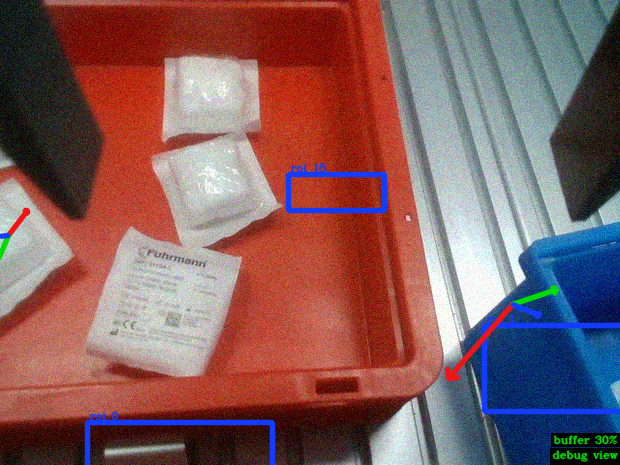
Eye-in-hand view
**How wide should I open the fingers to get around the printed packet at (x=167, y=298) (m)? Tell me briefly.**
Edge to edge, the printed packet at (x=167, y=298) spans 0.072 meters.

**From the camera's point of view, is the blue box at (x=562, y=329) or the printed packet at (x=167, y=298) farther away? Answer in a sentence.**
In terms of distance to the camera, between the printed packet at (x=167, y=298) and the blue box at (x=562, y=329) the larger belongs to the printed packet.

